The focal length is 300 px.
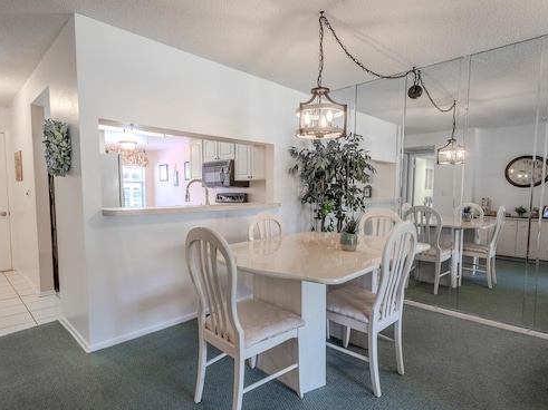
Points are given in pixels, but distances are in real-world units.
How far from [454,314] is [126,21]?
12.6 ft

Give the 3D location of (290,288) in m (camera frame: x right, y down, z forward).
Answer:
(0.09, 0.51, 1.86)

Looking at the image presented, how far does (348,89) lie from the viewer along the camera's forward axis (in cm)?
399

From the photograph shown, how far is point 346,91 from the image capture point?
4059mm

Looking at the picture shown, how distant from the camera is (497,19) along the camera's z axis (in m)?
2.43

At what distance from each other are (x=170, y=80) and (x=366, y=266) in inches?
86.2

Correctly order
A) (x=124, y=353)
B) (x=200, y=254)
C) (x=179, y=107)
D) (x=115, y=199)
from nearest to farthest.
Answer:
(x=200, y=254) → (x=124, y=353) → (x=179, y=107) → (x=115, y=199)

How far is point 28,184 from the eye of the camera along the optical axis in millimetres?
3386

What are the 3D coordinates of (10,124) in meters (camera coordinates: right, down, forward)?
(-3.80, -1.16, 4.07)

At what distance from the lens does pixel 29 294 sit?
3.30 m

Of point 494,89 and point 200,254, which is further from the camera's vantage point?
point 494,89

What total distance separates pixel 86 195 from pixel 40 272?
193cm

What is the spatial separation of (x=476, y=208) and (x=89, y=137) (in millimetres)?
3858

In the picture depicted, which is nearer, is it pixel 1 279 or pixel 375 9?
pixel 375 9

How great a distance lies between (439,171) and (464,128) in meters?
0.52

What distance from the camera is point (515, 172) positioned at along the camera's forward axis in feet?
11.2

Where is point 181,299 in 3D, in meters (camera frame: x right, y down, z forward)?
(-0.87, 0.88, 2.75)

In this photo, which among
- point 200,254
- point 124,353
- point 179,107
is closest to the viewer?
point 200,254

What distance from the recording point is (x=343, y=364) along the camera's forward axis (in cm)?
215

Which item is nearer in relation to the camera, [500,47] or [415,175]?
[500,47]

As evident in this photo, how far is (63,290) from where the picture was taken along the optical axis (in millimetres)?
2626

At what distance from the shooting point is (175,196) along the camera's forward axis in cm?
697

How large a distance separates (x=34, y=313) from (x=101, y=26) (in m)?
2.73
